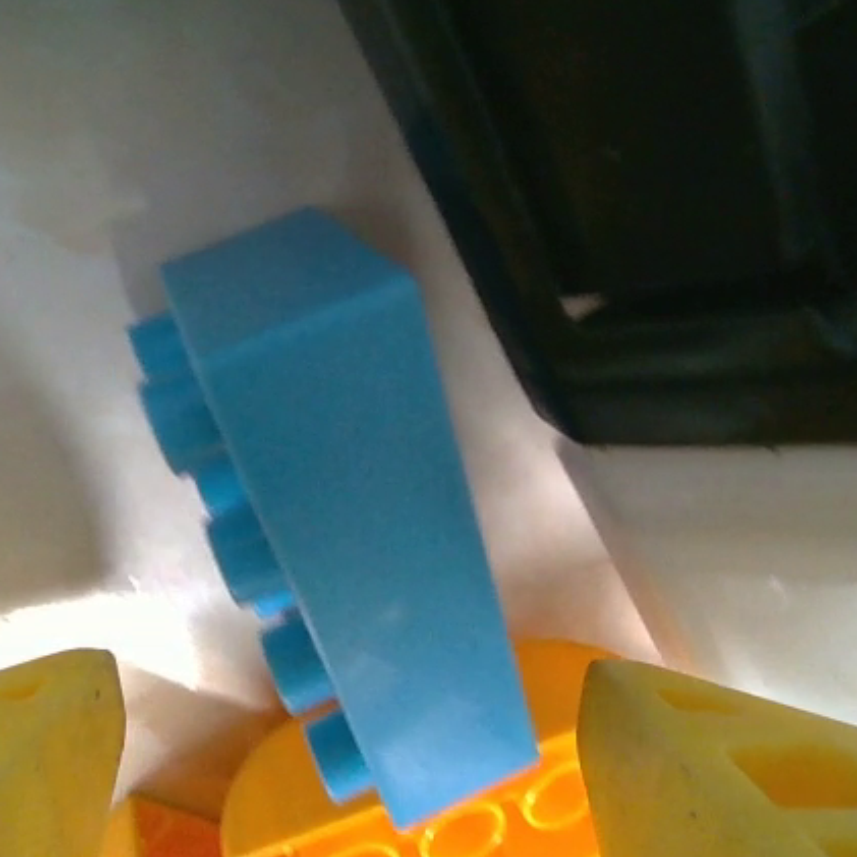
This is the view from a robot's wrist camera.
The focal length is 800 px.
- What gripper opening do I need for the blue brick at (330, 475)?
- Around 2.4cm, I'd say.
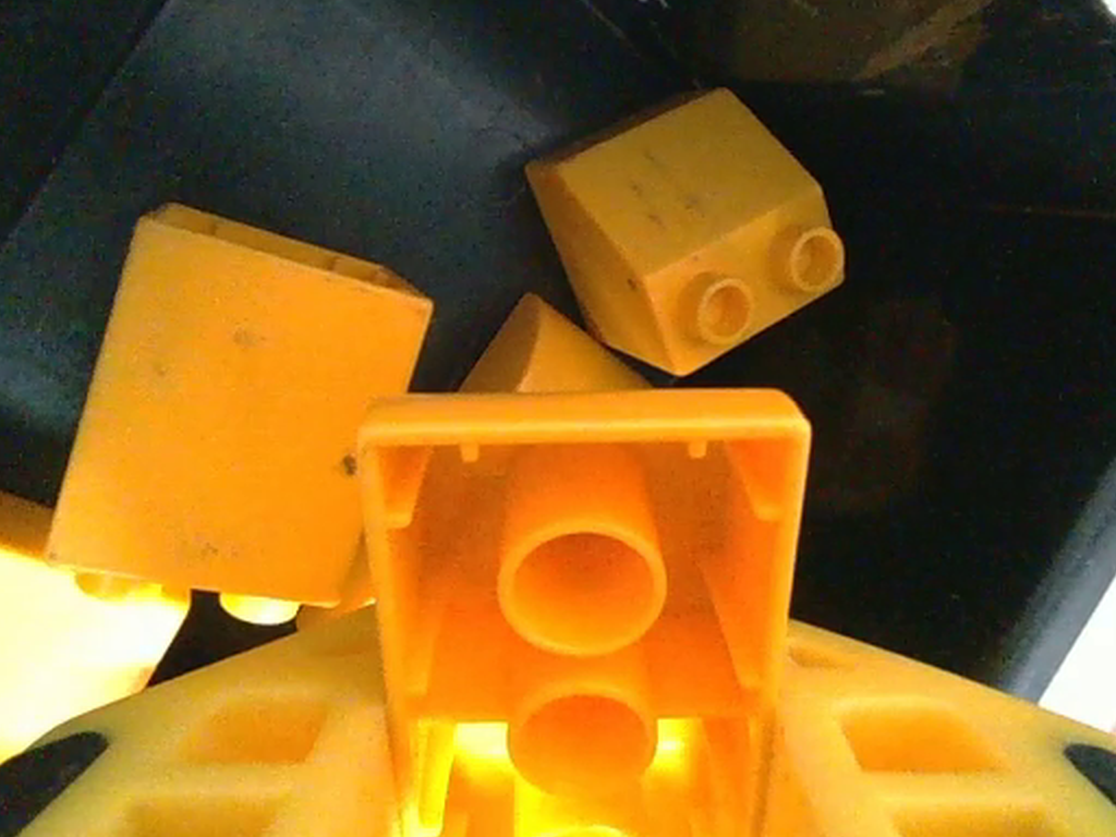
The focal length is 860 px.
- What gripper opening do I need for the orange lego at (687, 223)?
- Around 3.8cm, I'd say.
